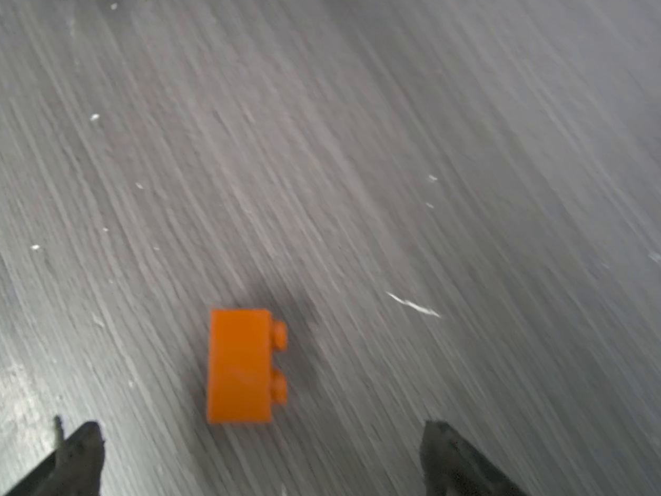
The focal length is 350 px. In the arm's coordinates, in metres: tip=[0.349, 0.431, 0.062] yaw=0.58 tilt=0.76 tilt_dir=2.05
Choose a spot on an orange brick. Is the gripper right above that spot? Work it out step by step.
Orange brick: at (239, 366)
Where the gripper would land: (270, 412)
Error right in the picture: about -0.011 m
Error up in the picture: about 0.017 m
Picture right, in the arm's axes = (cos(yaw), sin(yaw)) = (cos(0.58), sin(0.58)) = (0.836, 0.548)
Picture up, in the arm's axes = (-sin(yaw), cos(yaw)) = (-0.548, 0.836)
Move = error right * picture right + error up * picture up = -0.011 * (0.836, 0.548) + 0.017 * (-0.548, 0.836) = (-0.019, 0.008) m
Goal = tip + move = (0.349, 0.431) + (-0.019, 0.008) = (0.330, 0.439) m
Distance to move = sqrt((-0.019)^2 + 0.008^2) = 0.021 m
Lined up (within 0.02 m)? 0.021 >= 0.02, so no
